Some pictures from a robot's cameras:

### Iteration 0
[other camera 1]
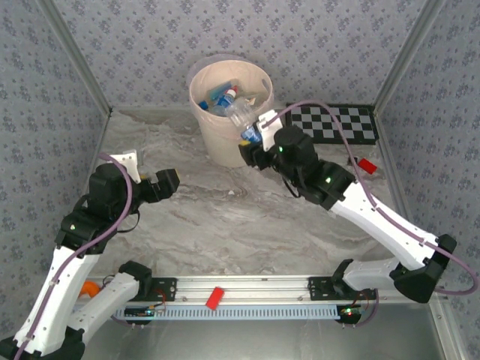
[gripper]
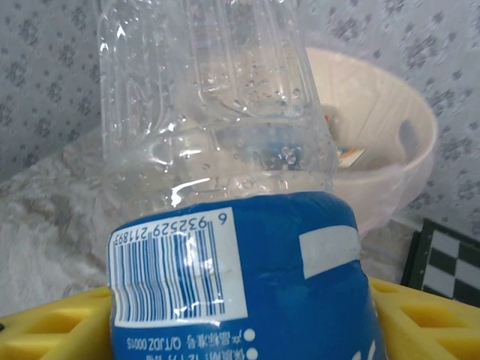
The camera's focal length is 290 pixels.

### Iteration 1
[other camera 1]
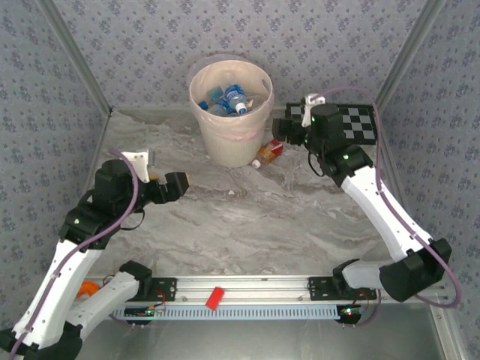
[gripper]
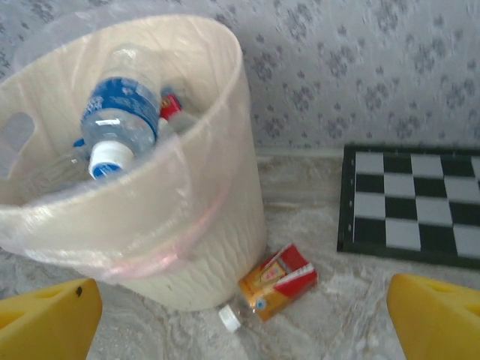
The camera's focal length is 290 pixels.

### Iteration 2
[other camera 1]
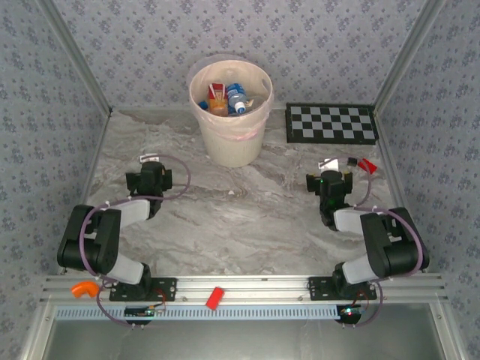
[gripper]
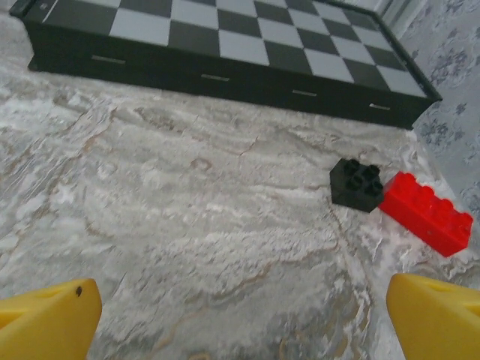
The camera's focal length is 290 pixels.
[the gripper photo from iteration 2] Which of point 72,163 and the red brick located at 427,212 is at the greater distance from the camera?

Looks like the red brick located at 427,212.

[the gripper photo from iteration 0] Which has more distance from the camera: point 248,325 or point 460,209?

Point 460,209 sits farther back.

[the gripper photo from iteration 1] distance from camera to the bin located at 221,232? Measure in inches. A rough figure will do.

I'd say 11 inches.

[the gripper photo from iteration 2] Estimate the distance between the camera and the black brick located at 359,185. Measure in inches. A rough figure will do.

About 8 inches.

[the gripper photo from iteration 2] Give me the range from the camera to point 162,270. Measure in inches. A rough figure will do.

It's roughly 6 inches from the lens.

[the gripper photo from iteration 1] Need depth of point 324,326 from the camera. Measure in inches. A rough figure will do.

Close to 14 inches.

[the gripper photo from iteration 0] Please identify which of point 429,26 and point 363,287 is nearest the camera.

Point 363,287, it seems.

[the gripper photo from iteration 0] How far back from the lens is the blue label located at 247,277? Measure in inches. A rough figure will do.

The camera is 2 inches from the blue label located at 247,277.

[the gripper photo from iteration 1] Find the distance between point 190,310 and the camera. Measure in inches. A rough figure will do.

Somewhere near 16 inches.

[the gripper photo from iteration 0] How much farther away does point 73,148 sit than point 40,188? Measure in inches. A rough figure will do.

Looks like 4 inches.

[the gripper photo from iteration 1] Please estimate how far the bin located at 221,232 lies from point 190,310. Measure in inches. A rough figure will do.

8 inches

